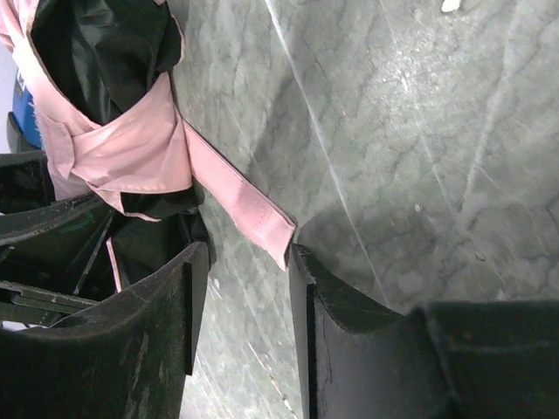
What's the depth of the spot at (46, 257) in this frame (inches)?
around 7 inches
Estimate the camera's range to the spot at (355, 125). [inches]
around 4 inches
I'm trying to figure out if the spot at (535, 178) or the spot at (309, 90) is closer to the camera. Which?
the spot at (535, 178)
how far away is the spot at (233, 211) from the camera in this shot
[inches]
around 7 inches
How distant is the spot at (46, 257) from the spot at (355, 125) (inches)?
around 6 inches
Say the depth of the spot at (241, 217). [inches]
around 7 inches
